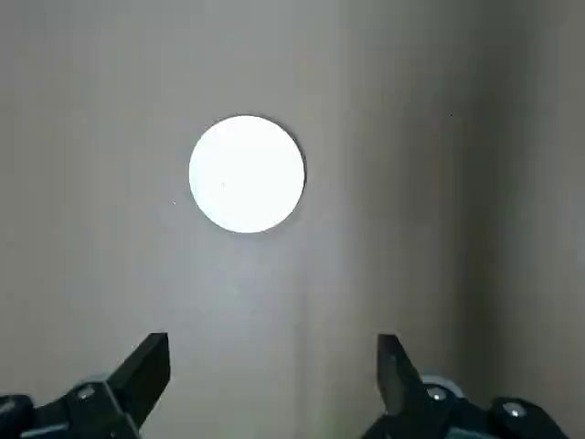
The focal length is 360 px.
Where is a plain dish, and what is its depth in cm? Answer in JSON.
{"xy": [246, 173], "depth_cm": 58.1}
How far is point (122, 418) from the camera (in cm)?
8.2
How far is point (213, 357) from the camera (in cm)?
62.9
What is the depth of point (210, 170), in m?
0.579
